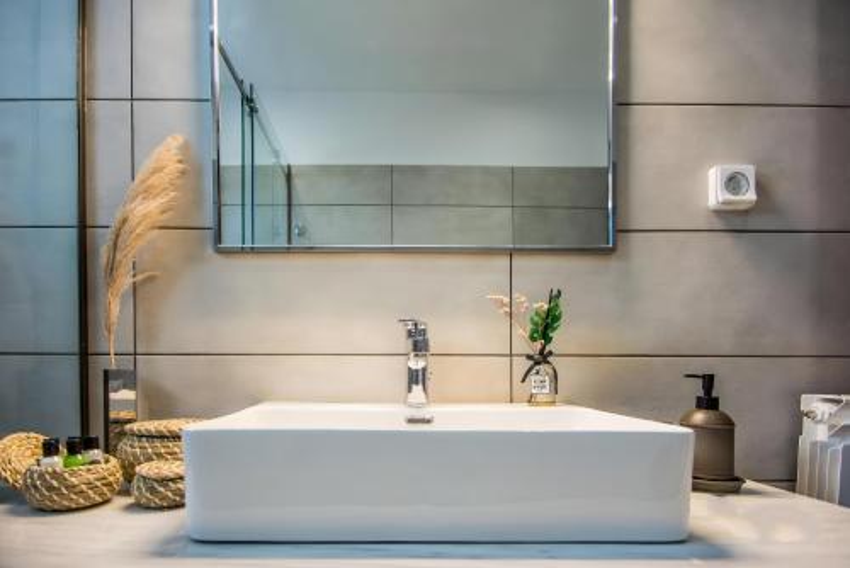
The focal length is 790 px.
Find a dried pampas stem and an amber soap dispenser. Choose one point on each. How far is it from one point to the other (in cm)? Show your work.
Dried pampas stem: at (140, 225), depth ≈ 122.4 cm
Amber soap dispenser: at (711, 441), depth ≈ 112.9 cm
Difference in the image plane ≈ 90.9 cm
Depth difference = 122.4 − 112.9 = 9.5 cm
Total distance = √(difference in the image plane² + depth difference²) = √(90.9² + 9.5²) = 91.4 cm
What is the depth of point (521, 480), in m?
0.909
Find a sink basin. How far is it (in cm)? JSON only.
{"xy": [439, 475], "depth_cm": 90.7}
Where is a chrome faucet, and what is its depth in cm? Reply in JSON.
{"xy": [417, 363], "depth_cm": 116.8}
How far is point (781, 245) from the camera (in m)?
1.305
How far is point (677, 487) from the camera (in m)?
0.913
